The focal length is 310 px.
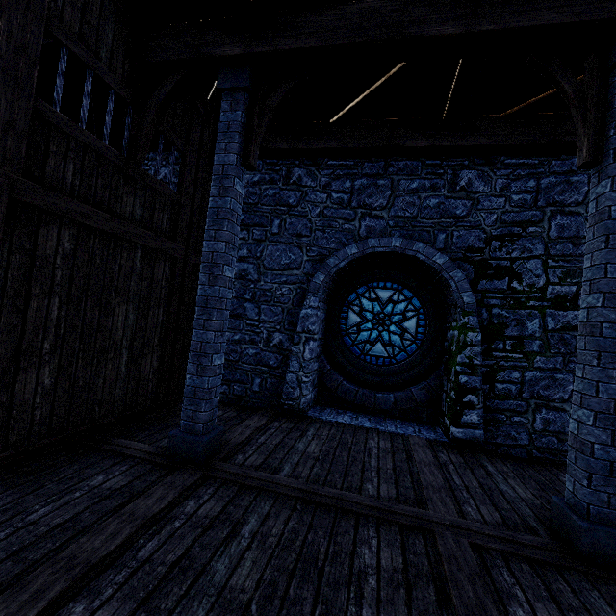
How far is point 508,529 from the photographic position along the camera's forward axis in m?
3.39

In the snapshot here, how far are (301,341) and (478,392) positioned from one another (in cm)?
345

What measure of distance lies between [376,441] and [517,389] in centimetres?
279

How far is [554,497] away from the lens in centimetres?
349

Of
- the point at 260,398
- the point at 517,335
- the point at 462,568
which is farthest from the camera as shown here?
the point at 260,398

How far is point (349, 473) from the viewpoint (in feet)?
14.0

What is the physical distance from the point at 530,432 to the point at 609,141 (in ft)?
15.6

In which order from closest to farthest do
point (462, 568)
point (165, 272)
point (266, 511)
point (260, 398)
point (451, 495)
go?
point (462, 568), point (266, 511), point (451, 495), point (165, 272), point (260, 398)

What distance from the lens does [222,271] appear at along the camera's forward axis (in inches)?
164

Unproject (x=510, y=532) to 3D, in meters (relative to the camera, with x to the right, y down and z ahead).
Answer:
(2.16, 2.40, 3.29)

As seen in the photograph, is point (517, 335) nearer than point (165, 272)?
No

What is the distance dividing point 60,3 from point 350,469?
6.65 meters

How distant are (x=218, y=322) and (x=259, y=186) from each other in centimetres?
425

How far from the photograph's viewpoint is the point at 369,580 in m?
2.52

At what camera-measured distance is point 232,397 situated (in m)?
6.96

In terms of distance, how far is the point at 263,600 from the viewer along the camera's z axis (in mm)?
2238

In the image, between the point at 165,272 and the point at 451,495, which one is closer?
the point at 451,495

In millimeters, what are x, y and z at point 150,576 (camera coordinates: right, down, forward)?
(-1192, 2030, 2332)

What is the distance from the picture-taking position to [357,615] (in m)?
2.20

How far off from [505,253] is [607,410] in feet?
11.8

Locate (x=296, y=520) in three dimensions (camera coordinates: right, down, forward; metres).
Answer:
(-0.11, 2.19, 3.17)

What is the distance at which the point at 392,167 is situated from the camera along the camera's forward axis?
6504mm

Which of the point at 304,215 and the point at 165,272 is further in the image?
the point at 304,215
